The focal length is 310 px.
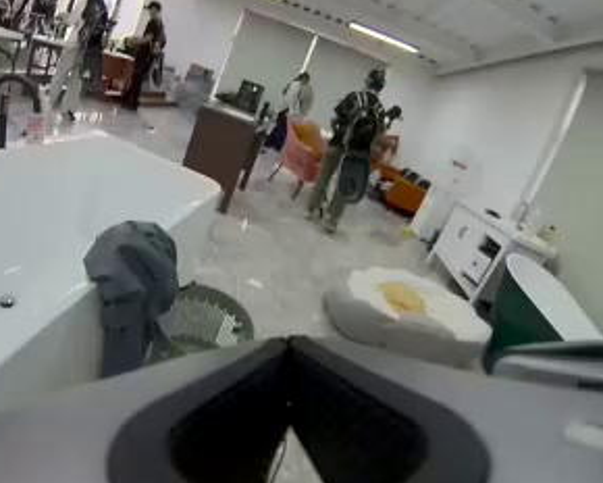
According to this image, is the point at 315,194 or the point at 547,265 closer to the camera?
the point at 547,265

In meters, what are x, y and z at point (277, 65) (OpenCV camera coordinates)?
(-0.364, -2.838, 4.559)

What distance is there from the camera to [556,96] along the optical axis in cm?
256.4

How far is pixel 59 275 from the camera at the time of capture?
41.62 inches

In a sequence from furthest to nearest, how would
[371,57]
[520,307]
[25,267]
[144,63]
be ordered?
[371,57]
[144,63]
[520,307]
[25,267]

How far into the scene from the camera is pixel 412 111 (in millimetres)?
5015

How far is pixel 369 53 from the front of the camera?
14.664ft

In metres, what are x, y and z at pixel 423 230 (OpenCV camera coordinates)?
(1.583, -0.123, 4.001)

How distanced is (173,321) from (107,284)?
562 mm

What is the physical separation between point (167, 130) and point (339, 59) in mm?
2945

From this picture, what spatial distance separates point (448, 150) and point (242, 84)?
11.414ft

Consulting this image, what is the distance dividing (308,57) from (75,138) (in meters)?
4.39

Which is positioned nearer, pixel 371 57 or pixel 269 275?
pixel 269 275

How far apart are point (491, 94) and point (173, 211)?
4.46m

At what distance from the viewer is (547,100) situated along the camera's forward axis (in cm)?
267.0

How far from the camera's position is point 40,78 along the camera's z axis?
2728mm

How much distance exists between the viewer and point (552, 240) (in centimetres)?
229.9

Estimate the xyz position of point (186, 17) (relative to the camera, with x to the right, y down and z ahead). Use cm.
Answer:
(-191.6, -369.8, 419.8)

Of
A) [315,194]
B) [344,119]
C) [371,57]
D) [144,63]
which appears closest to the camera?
[344,119]

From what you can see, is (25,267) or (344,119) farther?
(344,119)

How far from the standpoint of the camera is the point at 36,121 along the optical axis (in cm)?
85.6

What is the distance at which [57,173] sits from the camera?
1045mm

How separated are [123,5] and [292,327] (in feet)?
19.22
